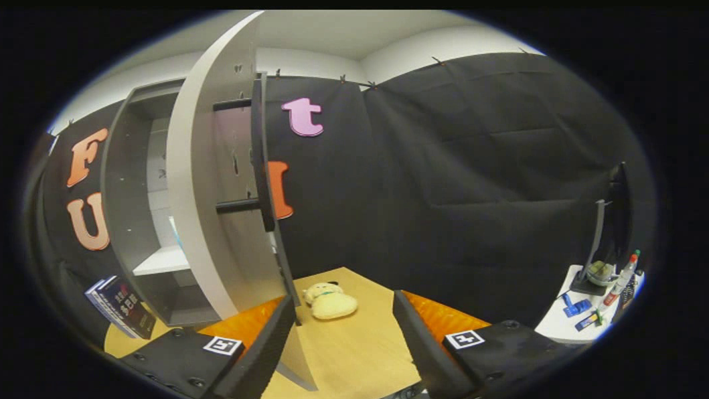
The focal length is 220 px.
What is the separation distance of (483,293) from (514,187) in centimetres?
59.7

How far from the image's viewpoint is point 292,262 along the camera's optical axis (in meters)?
1.036

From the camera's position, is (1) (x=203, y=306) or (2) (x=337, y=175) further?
(2) (x=337, y=175)

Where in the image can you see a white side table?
(566,325)

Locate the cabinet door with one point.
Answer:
(207,175)

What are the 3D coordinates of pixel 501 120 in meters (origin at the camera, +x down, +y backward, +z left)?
(-0.429, -0.767, -0.664)

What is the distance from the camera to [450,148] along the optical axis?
99.7 cm

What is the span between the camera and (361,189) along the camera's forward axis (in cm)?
125.6

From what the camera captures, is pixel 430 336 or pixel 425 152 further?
pixel 425 152

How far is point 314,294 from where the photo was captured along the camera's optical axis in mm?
701

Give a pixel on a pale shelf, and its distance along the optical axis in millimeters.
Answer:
[164,262], 374 millimeters

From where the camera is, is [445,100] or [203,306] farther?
[445,100]

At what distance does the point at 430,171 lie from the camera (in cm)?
109.9

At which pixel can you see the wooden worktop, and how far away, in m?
(361, 355), 0.407 m

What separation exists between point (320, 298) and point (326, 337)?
0.173 meters

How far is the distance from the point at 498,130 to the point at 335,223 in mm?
992

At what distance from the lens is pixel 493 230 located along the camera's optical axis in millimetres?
847

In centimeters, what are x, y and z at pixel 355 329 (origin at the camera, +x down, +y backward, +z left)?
(42.9, -53.0, -1.0)

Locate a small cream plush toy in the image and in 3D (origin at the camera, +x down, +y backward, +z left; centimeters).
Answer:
[329,301], at (37.7, -63.6, 7.7)

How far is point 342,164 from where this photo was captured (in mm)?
1208

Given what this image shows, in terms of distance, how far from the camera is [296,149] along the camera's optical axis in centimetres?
107.8

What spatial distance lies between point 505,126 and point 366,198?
2.891 ft
